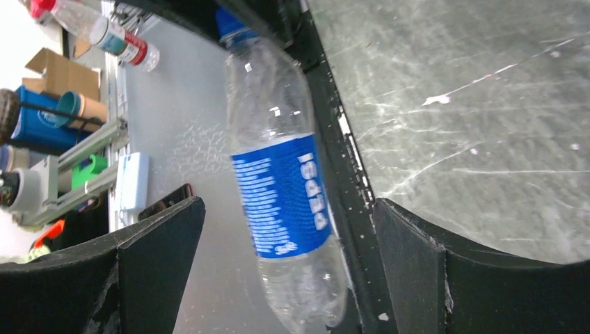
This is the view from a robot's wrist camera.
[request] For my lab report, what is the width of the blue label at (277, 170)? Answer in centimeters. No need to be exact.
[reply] The blue label at (277, 170): about 6 centimeters.
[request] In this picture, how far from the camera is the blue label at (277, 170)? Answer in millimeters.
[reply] About 192 millimeters.
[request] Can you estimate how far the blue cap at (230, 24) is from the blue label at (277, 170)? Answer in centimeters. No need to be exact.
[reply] Around 10 centimeters, point to point.
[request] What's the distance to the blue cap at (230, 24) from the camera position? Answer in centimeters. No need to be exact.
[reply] Somewhere near 19 centimeters.
